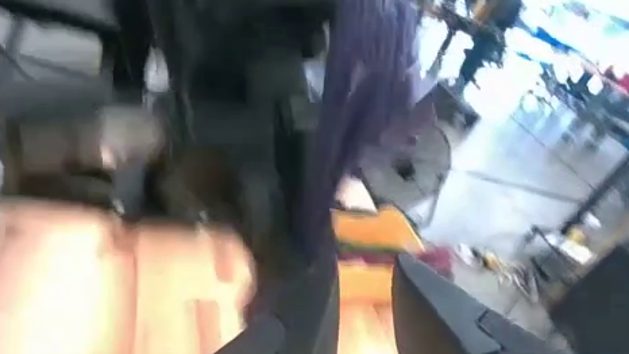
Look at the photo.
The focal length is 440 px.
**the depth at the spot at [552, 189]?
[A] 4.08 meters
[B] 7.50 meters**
A

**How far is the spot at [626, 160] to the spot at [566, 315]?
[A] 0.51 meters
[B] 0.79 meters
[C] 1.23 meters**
C

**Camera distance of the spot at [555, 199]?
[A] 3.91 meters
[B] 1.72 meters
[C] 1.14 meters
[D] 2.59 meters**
A

